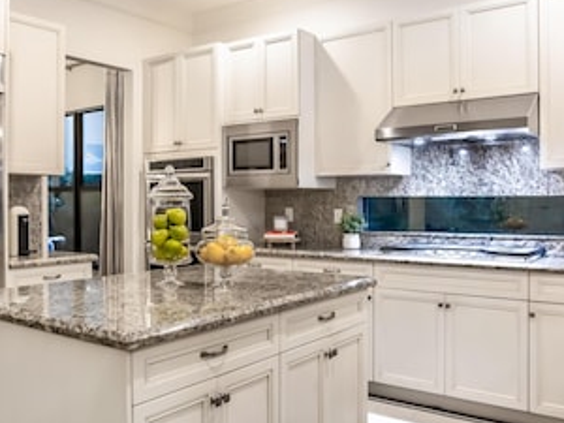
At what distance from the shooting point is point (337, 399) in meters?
2.56

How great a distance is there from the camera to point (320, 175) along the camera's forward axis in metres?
4.52

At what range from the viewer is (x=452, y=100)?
391cm

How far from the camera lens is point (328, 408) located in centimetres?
250

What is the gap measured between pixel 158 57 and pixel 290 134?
1.45 metres

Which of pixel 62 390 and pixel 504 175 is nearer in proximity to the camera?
pixel 62 390

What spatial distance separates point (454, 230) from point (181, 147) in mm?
2175

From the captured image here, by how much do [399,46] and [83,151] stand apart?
3.10 m

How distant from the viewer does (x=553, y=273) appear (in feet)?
10.8

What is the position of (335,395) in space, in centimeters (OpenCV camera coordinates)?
(21, 75, 255)

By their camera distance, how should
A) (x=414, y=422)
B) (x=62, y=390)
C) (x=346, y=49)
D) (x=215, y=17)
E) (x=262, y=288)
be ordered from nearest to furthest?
(x=62, y=390) < (x=262, y=288) < (x=414, y=422) < (x=346, y=49) < (x=215, y=17)

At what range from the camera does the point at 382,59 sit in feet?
13.8

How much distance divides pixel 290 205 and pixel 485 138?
65.6 inches

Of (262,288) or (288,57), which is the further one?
(288,57)

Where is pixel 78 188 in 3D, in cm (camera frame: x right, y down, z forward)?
(-194, -22, 565)

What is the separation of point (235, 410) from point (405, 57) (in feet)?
9.37

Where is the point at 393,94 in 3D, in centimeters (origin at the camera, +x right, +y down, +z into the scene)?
(74, -79, 414)

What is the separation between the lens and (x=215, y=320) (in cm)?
185

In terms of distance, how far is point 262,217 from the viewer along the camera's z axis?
509cm

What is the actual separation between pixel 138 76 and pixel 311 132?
165 cm

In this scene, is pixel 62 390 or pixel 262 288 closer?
pixel 62 390

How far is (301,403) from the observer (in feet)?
7.66

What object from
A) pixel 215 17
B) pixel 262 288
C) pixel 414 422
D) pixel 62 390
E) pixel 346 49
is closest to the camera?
pixel 62 390
